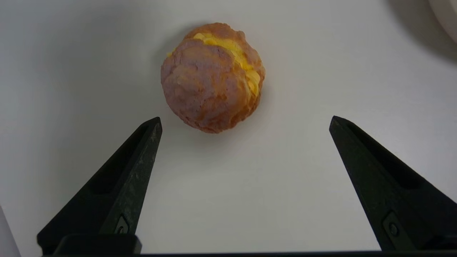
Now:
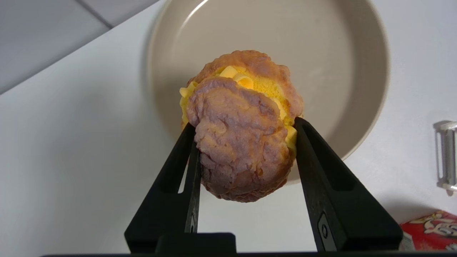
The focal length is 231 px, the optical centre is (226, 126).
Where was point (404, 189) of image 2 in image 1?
out of view
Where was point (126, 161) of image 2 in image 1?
[312, 16]
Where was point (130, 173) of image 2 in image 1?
[313, 34]
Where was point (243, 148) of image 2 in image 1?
moved
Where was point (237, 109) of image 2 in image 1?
moved
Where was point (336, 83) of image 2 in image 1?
out of view
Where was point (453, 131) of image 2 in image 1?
out of view
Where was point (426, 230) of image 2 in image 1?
out of view
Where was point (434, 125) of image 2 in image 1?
out of view
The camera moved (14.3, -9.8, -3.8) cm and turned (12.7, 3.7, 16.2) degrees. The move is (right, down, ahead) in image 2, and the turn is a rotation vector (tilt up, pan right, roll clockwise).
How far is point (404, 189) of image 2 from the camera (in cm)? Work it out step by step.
Match in image 1: out of view, so can't triangulate
Depth ≈ 22.9 cm
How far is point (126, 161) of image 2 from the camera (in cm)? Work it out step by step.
Match in image 1: (312, 16)
Lens distortion: small
With the camera's turn undone = (312, 16) rotated by (-12.7, -3.7, -16.2) degrees = (266, 59)
Shift in x = 266 − 126 = 140 px
Pixels from centre = 266 − 226 = 40 px
Depth = (focal length × move right − pixels from centre × move ahead) ÷ shift = (231 × 14.3 − 40 × (-3.8)) ÷ 140 = (3303.3 − (-152)) ÷ 140 = 3455.3 ÷ 140 = 24.7 cm
